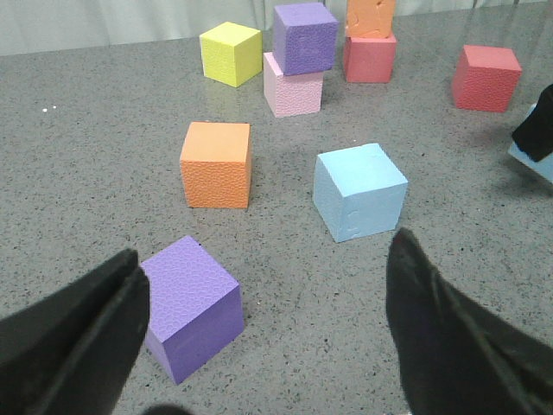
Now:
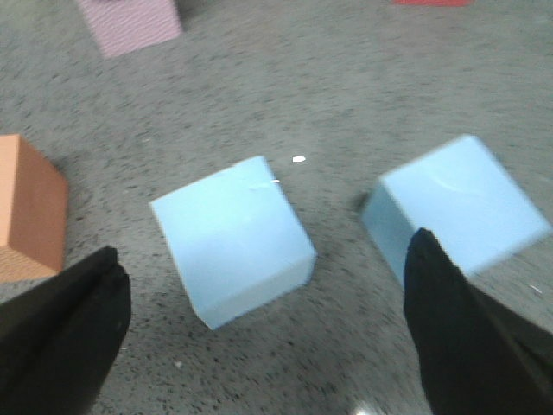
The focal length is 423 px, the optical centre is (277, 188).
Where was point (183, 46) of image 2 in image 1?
[320, 116]
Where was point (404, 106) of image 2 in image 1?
[462, 156]
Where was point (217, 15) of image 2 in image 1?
[341, 104]
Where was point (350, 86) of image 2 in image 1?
[425, 143]
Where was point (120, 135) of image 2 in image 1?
[282, 151]
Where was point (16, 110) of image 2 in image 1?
hidden
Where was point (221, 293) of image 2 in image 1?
[356, 192]
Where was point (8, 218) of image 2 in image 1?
[245, 152]
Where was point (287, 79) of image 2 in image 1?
[384, 136]
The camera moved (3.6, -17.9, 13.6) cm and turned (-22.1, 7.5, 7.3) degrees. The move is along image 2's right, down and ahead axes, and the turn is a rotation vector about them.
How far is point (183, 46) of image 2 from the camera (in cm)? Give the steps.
Match in image 1: (320, 116)
Lens distortion: small
Without the rotation = (320, 116) rotated by (22.1, -7.5, -7.3) degrees = (244, -75)
Disparity in y = -75 - 46 = -121 px
Pixels from centre = -75 - 188 = -263 px
Depth = (focal length · move down - pixels from centre · move ahead) / disparity = (423 · (-17.9) - (-263) · 13.6) / (-121) = (-7571.7 - (-3576.8)) / (-121) = -3994.9 / (-121) = 33.0 cm
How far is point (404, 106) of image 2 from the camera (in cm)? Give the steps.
Match in image 1: (462, 156)
Lens distortion: small
Without the rotation = (462, 156) rotated by (22.1, -7.5, -7.3) degrees = (400, -39)
Disparity in y = -39 - 106 = -145 px
Pixels from centre = -39 - 188 = -227 px
Depth = (focal length · move down - pixels from centre · move ahead) / disparity = (423 · (-17.9) - (-227) · 13.6) / (-145) = (-7571.7 - (-3087.2)) / (-145) = -4484.5 / (-145) = 30.9 cm
